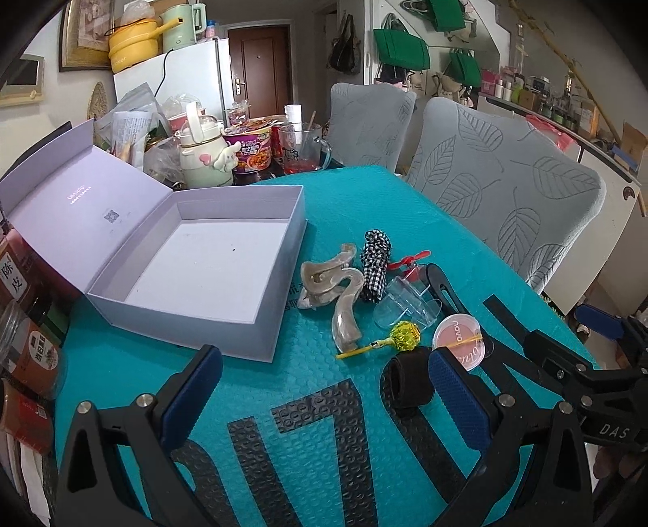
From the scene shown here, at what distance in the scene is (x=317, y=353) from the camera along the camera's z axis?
21.1 centimetres

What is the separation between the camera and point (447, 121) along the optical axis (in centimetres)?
42.6

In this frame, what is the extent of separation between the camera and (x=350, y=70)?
5.239 feet

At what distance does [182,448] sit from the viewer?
5.55 inches

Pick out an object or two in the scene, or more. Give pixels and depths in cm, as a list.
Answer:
- lavender box (209, 259): 29.7 cm
- teal mat (325, 425): 16.5 cm

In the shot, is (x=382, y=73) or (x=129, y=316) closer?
(x=129, y=316)

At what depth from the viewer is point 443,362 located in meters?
0.091

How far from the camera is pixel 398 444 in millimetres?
150

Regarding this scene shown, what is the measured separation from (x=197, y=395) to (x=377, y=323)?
180 millimetres

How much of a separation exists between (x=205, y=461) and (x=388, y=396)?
15.7 cm

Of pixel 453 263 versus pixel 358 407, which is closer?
pixel 358 407

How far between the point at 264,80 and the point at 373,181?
3.815 m

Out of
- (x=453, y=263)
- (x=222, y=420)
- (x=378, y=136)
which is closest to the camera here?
(x=222, y=420)

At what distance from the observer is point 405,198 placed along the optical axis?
386mm

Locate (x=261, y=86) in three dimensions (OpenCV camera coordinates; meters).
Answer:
(-0.938, -2.847, 2.914)

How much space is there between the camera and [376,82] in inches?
57.24

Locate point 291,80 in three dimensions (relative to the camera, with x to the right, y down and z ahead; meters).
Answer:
(-0.465, -2.919, 2.897)

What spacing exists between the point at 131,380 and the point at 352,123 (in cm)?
94.7
